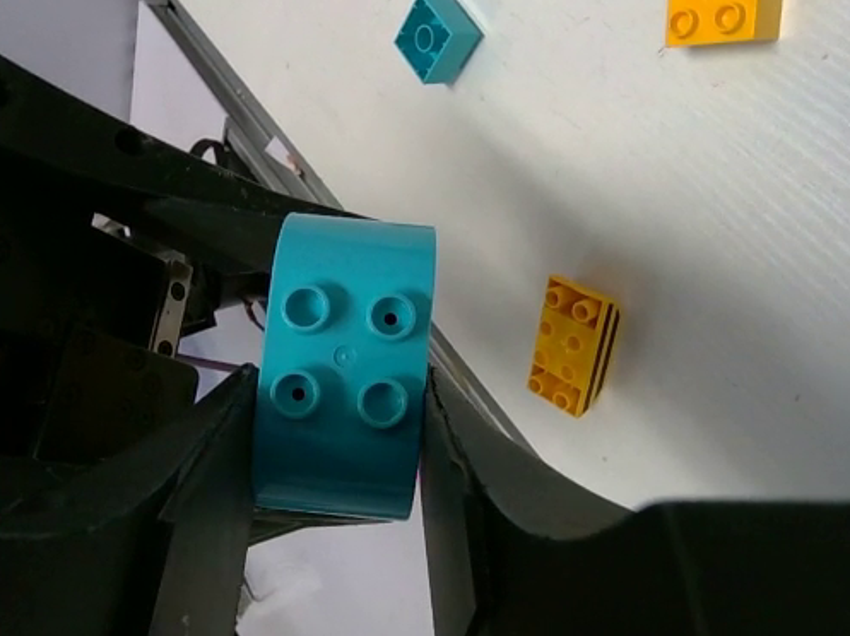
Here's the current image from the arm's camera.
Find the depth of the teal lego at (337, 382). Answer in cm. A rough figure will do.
13 centimeters
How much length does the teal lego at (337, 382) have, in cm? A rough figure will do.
6 centimeters
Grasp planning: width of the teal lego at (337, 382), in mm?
32 millimeters
